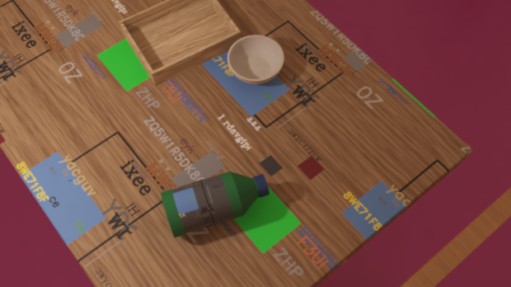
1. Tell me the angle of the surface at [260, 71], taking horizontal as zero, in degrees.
Approx. 0°
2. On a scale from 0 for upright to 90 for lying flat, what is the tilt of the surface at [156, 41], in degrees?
Approx. 90°
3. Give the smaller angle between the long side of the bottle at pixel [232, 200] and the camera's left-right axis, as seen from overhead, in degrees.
Approx. 18°
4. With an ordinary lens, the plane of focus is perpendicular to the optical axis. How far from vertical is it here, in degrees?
Approx. 62°
